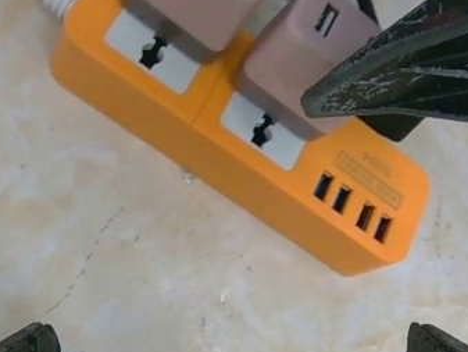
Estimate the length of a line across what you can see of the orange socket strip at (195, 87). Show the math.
Real span ≈ 15.7 cm
Opposite edges: (75, 3), (411, 239)
Span in the image = √((411 - 75)² + (239 - 3)²) = 411 px
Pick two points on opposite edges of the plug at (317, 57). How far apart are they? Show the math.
Real span ≈ 4.8 cm
Opposite edges: (271, 117), (356, 7)
Span in the image = √((356 - 271)² + (117 - 7)²) = 139 px
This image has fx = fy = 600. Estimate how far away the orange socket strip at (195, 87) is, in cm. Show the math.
Depth = focal length × real span / span in the image = 600 × 15.7 / 411 = 22.9 cm
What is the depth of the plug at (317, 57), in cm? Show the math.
Depth = focal length × real span / span in the image = 600 × 4.8 / 139 = 20.7 cm
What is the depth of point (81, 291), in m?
0.22
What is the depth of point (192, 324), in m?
0.24
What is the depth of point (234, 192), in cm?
24.6
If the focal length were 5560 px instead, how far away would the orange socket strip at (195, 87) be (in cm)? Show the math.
Depth = focal length × real span / span in the image = 5560 × 15.7 / 411 = 212.4 cm
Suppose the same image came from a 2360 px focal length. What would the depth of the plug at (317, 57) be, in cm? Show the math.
Depth = focal length × real span / span in the image = 2360 × 4.8 / 139 = 81.5 cm
